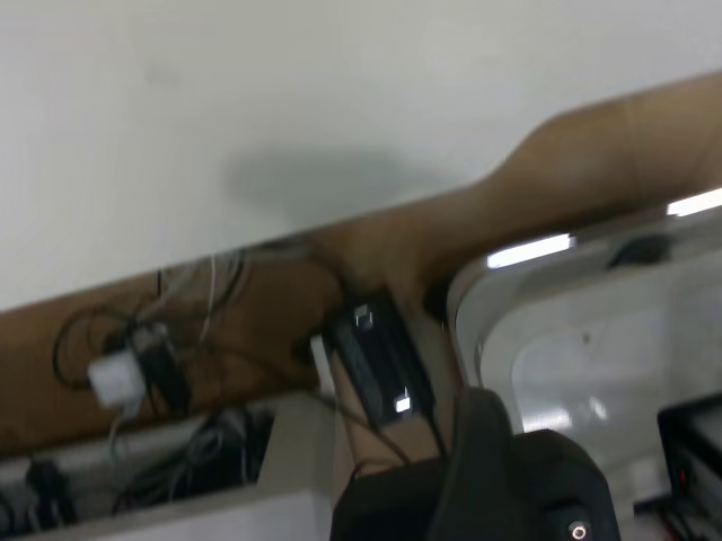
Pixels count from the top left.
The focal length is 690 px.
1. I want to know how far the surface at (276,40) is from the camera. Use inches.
15.2
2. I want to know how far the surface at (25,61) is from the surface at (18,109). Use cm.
2.7
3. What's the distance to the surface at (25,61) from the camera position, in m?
0.389
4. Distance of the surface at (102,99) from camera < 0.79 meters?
yep
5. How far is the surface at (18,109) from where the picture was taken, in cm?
39.5
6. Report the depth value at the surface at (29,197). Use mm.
405
